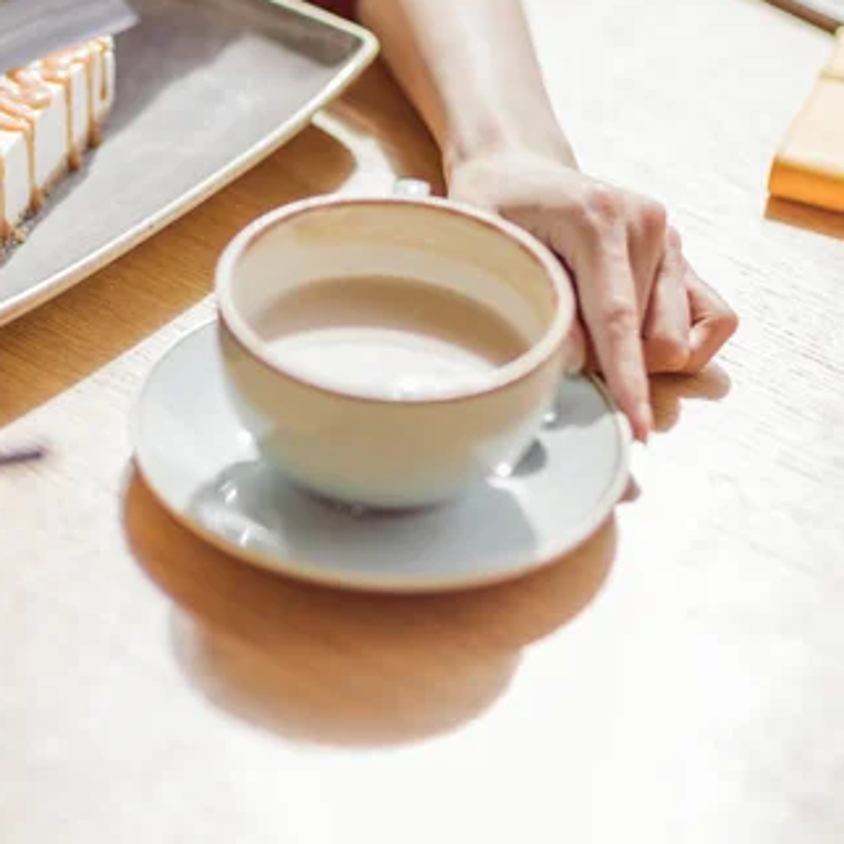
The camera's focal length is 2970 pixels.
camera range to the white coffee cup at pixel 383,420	0.833 m
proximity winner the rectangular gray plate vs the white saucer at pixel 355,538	the white saucer
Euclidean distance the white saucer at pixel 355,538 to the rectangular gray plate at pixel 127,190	0.219 m
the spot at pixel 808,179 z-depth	1.046 m
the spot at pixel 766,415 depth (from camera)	0.951 m
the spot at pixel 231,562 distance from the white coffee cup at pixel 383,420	0.078 m
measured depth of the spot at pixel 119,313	0.987 m
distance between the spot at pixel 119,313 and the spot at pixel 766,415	0.212 m
